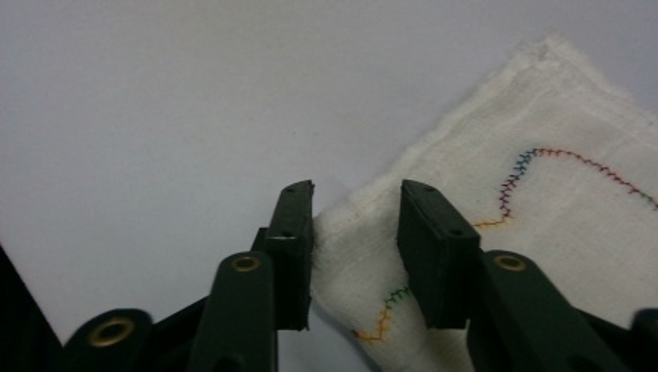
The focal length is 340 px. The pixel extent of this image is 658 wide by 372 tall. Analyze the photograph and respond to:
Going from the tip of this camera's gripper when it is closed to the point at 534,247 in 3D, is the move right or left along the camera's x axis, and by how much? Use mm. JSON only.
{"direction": "right", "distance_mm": 60}

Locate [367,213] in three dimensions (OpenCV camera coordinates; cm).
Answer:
(1.1, 0.8, 10.0)

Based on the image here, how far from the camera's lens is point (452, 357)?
83mm

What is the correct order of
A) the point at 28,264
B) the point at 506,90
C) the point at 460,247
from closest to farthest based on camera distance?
the point at 460,247 < the point at 28,264 < the point at 506,90

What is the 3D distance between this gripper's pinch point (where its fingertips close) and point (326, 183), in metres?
0.020

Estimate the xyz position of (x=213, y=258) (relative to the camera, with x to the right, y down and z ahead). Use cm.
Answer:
(-4.0, 2.5, 11.7)

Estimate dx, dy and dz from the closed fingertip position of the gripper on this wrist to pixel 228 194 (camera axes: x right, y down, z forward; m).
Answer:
(-0.046, -0.003, 0.015)

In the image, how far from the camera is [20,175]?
0.440ft

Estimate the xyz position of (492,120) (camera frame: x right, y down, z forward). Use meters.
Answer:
(0.068, -0.027, 0.139)

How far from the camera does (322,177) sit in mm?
130

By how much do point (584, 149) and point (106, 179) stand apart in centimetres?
18.8

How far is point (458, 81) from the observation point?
0.149 m

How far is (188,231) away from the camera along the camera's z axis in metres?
0.122

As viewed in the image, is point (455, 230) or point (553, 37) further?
point (553, 37)

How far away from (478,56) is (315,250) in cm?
12.3

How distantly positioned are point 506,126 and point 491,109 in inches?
0.40

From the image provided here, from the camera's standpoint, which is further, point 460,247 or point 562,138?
point 562,138

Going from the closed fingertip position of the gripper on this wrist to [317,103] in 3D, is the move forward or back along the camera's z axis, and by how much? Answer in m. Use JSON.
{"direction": "forward", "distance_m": 0.033}

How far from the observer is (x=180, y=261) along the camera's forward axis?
0.384 ft

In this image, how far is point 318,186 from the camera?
128 mm

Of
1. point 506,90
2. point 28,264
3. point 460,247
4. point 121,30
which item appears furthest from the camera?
point 121,30

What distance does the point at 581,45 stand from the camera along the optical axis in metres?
0.156

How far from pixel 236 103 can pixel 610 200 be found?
0.489 ft

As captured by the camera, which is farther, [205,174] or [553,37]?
[553,37]

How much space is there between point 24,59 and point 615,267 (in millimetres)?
262

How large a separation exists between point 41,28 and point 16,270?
0.129 meters

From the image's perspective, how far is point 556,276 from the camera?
101mm
